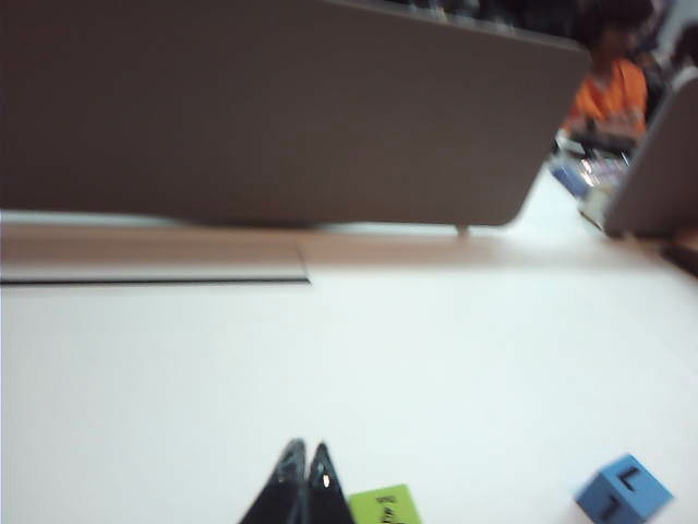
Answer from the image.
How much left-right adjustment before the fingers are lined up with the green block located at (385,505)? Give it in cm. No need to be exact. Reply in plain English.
The lateral move that lines the hand up with the green block located at (385,505) is 3 cm right.
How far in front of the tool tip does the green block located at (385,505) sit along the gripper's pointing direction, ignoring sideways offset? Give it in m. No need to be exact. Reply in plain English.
For the fingertips to be even with the green block located at (385,505), the arm must advance 0.18 m.
